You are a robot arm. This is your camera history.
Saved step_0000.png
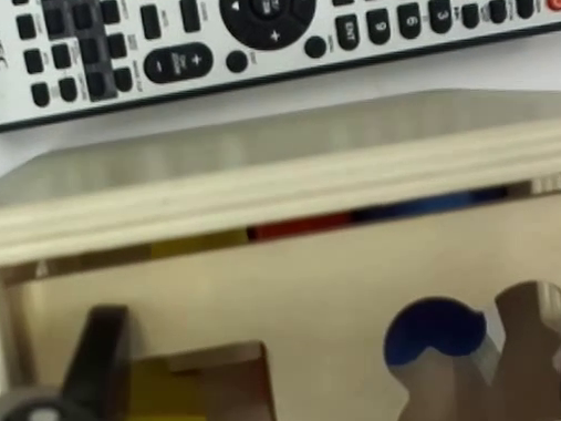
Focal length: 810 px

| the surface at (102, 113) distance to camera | 24.2 centimetres. |
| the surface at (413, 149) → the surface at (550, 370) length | 6.1 centimetres. |
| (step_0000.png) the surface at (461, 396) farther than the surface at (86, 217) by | 3.4 centimetres. |
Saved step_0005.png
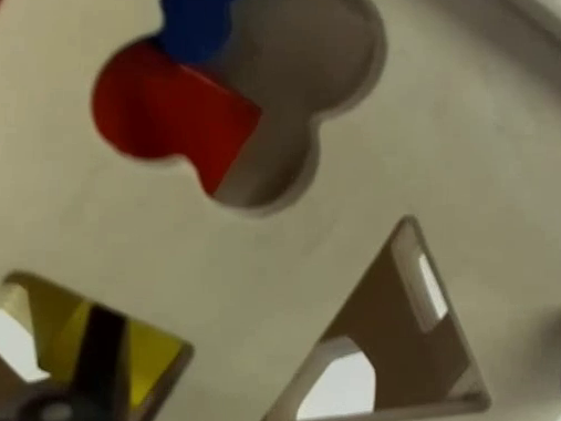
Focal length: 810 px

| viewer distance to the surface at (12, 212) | 12.4 centimetres. |
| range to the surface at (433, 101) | 13.8 centimetres. |
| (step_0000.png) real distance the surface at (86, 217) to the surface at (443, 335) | 8.0 centimetres. |
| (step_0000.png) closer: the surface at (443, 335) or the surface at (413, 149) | The surface at (413, 149). |
